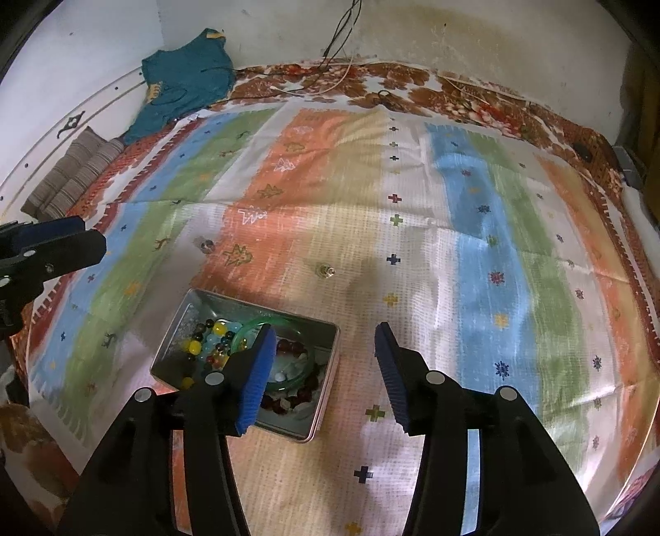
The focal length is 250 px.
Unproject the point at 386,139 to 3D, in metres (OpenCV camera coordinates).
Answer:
(0.113, -0.261, 0.449)

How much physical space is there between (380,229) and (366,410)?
0.21 m

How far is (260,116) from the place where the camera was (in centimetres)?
54.2

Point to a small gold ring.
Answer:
[324, 270]

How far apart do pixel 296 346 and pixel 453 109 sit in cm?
75.4

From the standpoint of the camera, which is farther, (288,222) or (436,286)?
(288,222)

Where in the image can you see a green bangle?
[251,325]

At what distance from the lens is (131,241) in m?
0.33

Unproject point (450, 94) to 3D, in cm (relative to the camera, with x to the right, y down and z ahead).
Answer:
(38.2, -55.5, 59.3)

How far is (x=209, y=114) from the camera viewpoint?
602mm

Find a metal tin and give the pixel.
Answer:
[328,384]

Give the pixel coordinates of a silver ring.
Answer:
[207,245]

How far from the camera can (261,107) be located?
57.8cm

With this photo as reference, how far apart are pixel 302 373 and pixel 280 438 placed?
66mm

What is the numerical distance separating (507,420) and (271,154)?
48.4 centimetres

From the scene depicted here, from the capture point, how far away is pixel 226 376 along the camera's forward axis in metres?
0.08

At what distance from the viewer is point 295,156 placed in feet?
1.39

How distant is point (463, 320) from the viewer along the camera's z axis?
0.25 meters

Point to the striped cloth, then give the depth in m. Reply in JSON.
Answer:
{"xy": [474, 231], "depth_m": 0.306}

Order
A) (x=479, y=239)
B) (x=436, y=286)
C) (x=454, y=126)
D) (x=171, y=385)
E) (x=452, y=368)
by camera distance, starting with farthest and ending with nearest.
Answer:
(x=454, y=126) > (x=479, y=239) > (x=436, y=286) > (x=452, y=368) > (x=171, y=385)

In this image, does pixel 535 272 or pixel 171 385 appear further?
pixel 535 272

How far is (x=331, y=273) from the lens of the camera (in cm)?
28.7
